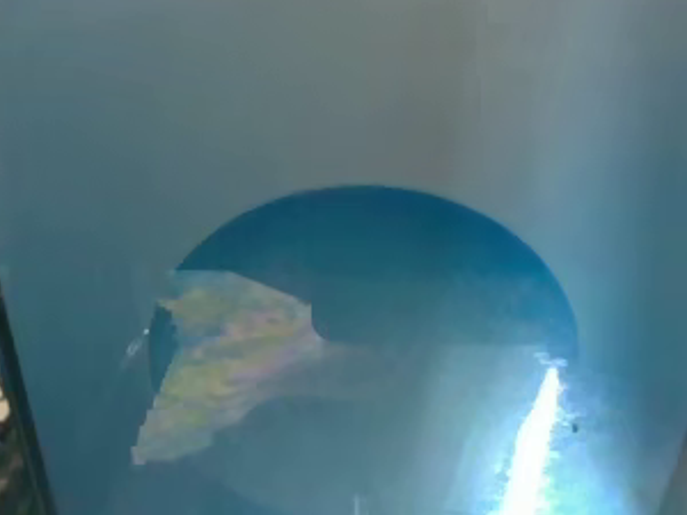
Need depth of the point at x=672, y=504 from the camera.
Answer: 88 millimetres or so.
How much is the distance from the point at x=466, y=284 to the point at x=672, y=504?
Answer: Straight line: 39 millimetres.
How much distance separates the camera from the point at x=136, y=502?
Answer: The point at x=136, y=502 sits about 93 millimetres away.
